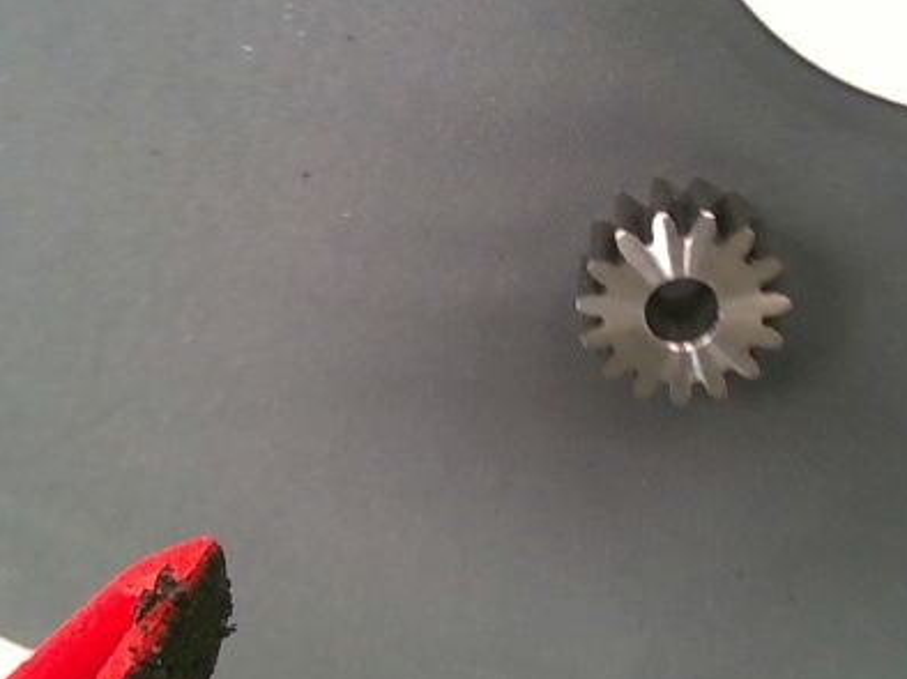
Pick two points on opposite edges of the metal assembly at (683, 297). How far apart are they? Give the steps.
Physical size ≈ 4.4 cm
Endpoints: (662, 385), (712, 186)
Size in the image = √((712 - 662)² + (385 - 186)²) = 205 px
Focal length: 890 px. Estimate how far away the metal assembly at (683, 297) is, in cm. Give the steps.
Distance from the camera = focal length × physical size / size in the image = 890 × 4.4 / 205 = 19.1 cm
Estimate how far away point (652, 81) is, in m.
0.181
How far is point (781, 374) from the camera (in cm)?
20.7
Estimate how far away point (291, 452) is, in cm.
22.9
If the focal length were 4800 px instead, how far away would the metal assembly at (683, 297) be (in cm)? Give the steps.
Distance from the camera = focal length × physical size / size in the image = 4800 × 4.4 / 205 = 103.0 cm
